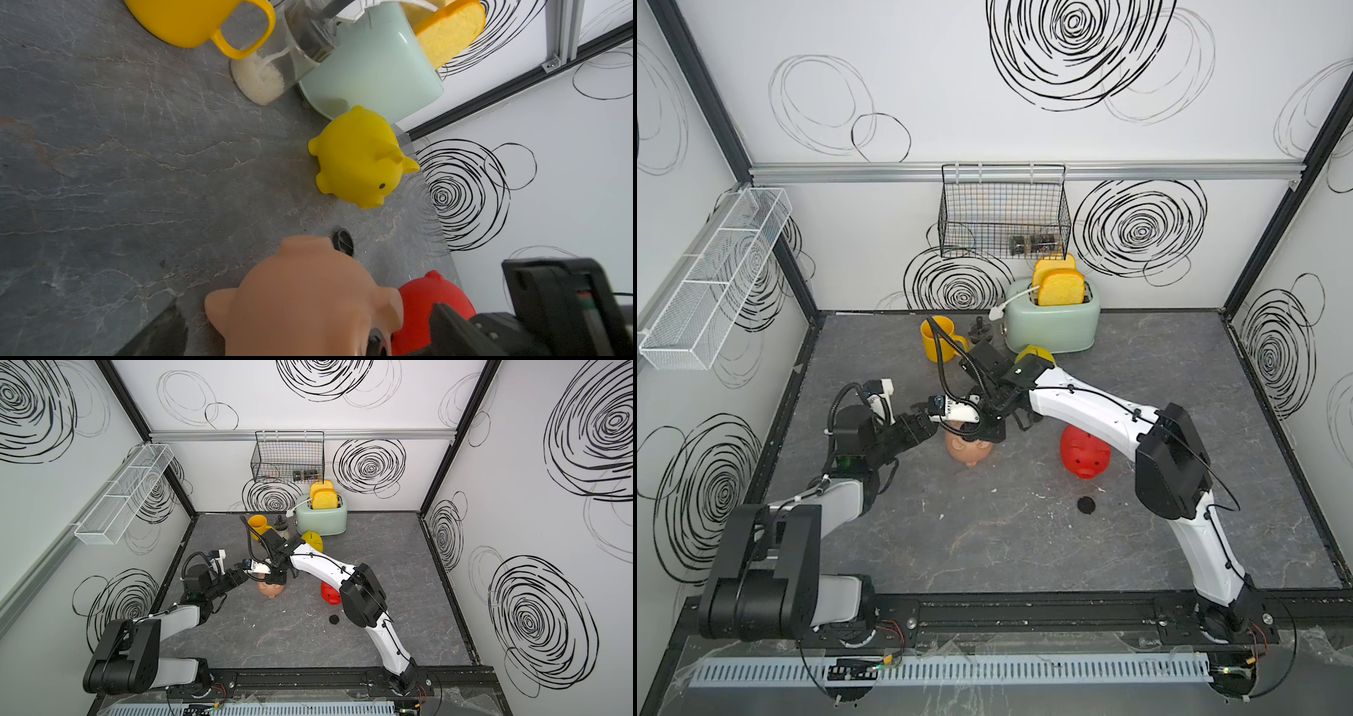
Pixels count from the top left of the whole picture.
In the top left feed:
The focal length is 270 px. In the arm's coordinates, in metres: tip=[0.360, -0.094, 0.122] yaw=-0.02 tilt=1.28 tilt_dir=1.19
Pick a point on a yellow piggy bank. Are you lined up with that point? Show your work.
Yellow piggy bank: at (357, 157)
Spot straight below the gripper: (150, 338)
Error right in the image ~ 0.148 m
Error up in the image ~ 0.172 m
Image right, in the arm's axes = (cos(yaw), sin(yaw)) = (cos(-0.02), sin(-0.02)) = (1.000, -0.020)
Image up, in the arm's axes = (-sin(yaw), cos(yaw)) = (0.020, 1.000)
Move = error right * image right + error up * image up = 0.148 * (1.000, -0.020) + 0.172 * (0.020, 1.000) = (0.151, 0.169) m
Goal = tip + move = (0.360, -0.094) + (0.151, 0.169) = (0.511, 0.075) m
Length of the move = sqrt(0.151**2 + 0.169**2) = 0.227 m
Lined up (within 0.02 m)? 0.227 >= 0.02, so no
